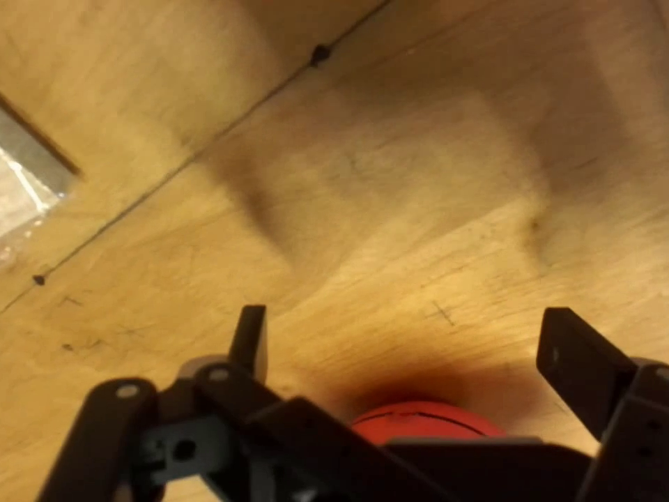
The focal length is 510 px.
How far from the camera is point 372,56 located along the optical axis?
0.13m

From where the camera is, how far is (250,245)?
0.18 meters

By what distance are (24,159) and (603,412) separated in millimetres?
171

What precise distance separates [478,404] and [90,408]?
0.20m

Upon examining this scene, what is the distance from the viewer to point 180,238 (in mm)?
181

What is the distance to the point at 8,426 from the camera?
0.29 meters

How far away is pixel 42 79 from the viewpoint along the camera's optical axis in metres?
0.14

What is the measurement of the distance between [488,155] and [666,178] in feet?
0.18

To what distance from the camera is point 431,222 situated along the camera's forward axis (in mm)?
173

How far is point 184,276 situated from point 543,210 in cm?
13.0

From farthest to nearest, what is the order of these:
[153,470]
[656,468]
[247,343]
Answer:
[247,343] > [153,470] > [656,468]

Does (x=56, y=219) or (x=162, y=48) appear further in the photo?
(x=56, y=219)

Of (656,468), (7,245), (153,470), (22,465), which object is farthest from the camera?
(22,465)

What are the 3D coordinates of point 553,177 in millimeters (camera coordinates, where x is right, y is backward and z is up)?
(67, -160, 22)

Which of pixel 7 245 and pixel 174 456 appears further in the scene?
pixel 7 245

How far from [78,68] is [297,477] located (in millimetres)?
119

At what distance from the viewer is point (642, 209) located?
0.552 ft

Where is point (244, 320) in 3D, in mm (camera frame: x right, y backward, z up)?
(-25, -142, -19)

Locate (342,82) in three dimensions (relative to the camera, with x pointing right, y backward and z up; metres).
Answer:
(0.002, -0.138, 0.045)

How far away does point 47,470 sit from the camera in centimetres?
34.0

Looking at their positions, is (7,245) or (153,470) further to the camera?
(7,245)

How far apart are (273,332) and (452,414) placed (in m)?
0.09

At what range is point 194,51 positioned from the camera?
0.433ft
